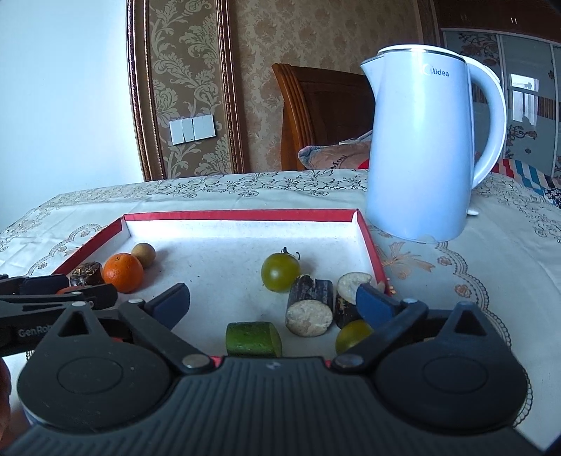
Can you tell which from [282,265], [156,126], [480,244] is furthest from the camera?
[156,126]

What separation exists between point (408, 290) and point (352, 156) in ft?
2.851

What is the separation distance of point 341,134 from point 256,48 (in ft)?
1.997

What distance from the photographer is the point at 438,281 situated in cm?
20.8

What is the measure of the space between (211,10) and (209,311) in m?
1.089

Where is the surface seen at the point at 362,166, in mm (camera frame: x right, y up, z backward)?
(332, 203, -909)

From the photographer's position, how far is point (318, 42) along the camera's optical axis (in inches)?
45.91

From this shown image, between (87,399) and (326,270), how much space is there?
227mm

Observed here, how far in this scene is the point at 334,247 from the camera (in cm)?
27.6

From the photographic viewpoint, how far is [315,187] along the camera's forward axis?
47.1 cm

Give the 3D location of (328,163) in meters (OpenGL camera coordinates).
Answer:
(0.219, 0.227, -0.987)

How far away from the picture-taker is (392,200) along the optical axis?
0.289 m

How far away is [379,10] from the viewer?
54.08 inches

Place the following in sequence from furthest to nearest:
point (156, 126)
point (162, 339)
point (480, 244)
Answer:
point (156, 126) → point (480, 244) → point (162, 339)

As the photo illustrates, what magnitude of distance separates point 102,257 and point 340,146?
106.4 cm

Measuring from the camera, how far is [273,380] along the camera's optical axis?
5.0cm

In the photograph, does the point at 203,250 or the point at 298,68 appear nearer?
the point at 203,250

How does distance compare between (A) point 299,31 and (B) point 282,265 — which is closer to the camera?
(B) point 282,265

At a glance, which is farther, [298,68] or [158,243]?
[298,68]

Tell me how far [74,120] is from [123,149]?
9.36 inches

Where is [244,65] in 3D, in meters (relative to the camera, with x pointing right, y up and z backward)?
(-0.120, 0.678, -0.987)

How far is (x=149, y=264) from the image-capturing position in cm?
26.4

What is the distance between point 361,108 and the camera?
134.3 cm
